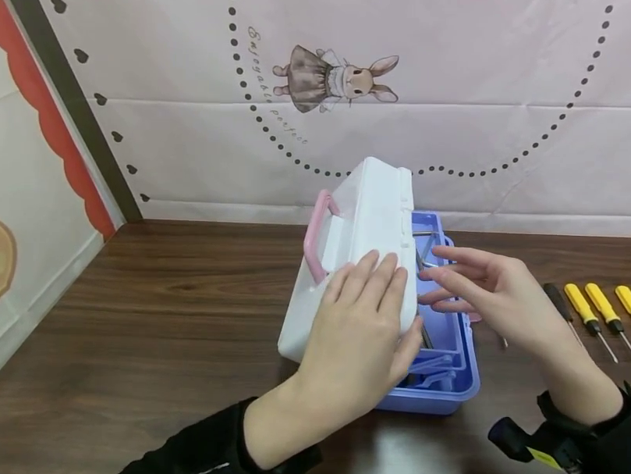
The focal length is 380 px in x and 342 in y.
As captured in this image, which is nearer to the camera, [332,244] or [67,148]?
[332,244]

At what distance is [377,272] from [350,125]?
0.35m

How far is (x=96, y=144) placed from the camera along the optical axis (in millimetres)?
627

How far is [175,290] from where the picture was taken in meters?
0.60

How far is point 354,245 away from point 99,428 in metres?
0.36

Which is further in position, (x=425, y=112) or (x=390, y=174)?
(x=425, y=112)

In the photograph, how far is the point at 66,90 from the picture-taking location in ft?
1.85

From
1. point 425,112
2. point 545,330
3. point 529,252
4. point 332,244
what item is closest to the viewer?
point 545,330

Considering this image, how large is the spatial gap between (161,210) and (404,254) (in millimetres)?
533

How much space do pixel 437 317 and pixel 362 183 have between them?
0.582 ft

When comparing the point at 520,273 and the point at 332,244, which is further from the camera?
the point at 332,244

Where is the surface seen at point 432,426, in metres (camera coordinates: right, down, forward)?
(0.130, 0.233, 0.420)

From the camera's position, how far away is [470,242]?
2.152 ft

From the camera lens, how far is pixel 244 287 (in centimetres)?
59.3

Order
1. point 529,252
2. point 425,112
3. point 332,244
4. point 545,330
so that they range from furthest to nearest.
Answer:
point 529,252 > point 425,112 > point 332,244 > point 545,330

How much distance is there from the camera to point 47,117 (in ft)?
1.80

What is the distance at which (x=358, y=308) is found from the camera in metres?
0.27

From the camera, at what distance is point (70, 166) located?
604mm

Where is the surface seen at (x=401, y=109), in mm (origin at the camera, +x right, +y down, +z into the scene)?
(127, -210, 543)

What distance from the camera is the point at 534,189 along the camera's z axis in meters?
0.60

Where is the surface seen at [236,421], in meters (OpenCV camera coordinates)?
(-0.052, 0.138, 0.268)

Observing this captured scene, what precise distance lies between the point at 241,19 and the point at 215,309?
1.396 feet

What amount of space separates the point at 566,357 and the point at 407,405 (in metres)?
0.19
